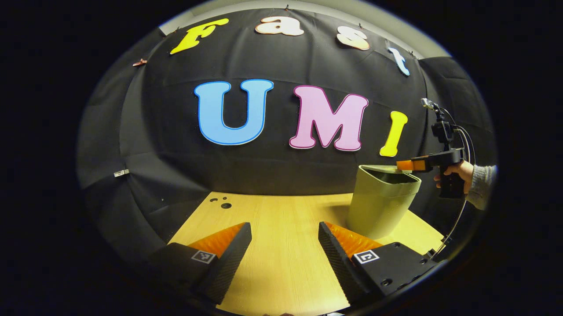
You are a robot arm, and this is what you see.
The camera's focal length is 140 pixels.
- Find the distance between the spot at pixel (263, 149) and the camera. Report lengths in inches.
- Roughly 22.7 inches
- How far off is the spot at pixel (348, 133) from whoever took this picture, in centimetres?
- Roughly 56.4 centimetres
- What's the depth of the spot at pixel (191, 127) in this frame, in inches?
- Roughly 19.3 inches
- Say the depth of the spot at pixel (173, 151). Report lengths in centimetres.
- Roughly 52.0 centimetres
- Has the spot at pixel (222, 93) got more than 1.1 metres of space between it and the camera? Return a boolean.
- False
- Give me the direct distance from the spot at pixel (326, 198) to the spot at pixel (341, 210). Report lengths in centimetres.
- Roughly 11.7 centimetres
